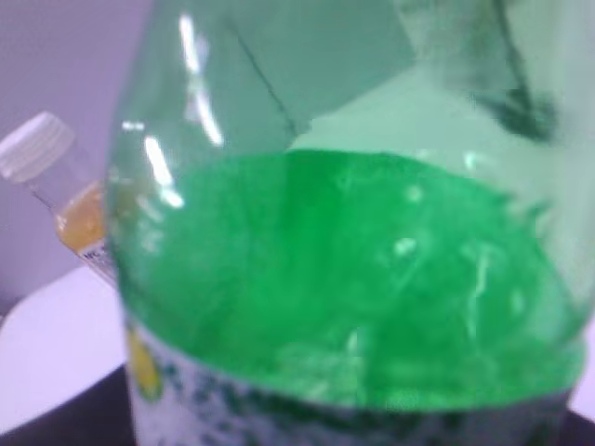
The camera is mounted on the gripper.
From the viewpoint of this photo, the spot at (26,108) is 44 centimetres away.
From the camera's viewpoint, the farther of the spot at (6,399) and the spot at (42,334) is the spot at (42,334).
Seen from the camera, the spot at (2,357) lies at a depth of 38 centimetres.
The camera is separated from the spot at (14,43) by 41 centimetres.
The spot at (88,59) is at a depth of 42 centimetres.
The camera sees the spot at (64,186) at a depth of 24 centimetres.
